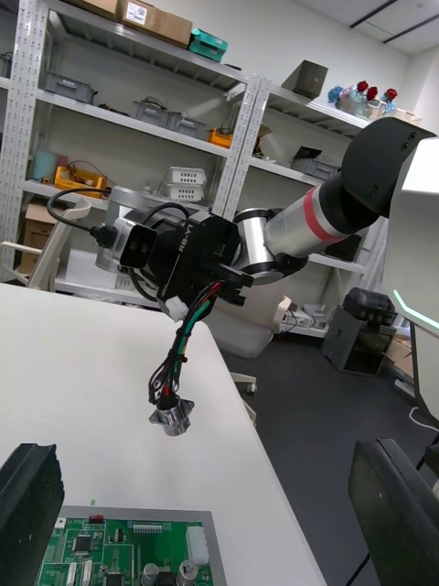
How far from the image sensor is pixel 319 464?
6.674 feet

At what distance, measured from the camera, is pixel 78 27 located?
2.528 metres

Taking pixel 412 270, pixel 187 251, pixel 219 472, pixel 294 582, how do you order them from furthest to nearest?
1. pixel 219 472
2. pixel 294 582
3. pixel 187 251
4. pixel 412 270

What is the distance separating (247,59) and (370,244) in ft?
7.047

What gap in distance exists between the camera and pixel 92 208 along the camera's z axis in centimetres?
286.3

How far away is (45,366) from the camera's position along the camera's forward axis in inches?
27.21

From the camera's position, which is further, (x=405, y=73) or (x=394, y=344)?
(x=394, y=344)

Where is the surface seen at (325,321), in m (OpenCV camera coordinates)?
(1.159, 0.324, 3.830)

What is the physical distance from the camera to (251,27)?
114.47 inches

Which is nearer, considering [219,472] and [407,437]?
[219,472]

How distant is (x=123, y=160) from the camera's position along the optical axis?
2960 millimetres

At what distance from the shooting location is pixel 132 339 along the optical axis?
2.957 feet

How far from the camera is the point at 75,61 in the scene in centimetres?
272.6

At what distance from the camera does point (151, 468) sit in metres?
0.532

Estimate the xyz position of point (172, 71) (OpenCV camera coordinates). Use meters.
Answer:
(-0.359, -1.792, 2.903)

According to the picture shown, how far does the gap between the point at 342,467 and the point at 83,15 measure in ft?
10.707

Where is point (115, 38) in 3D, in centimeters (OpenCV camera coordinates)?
(-71.8, -180.3, 253.2)

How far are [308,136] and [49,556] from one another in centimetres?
366.4

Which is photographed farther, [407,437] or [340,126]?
[340,126]

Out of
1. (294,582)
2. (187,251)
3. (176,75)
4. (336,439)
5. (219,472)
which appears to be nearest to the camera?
(187,251)

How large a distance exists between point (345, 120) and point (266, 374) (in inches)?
87.35

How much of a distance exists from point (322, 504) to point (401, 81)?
3646 mm

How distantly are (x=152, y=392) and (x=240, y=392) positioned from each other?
7.658 ft
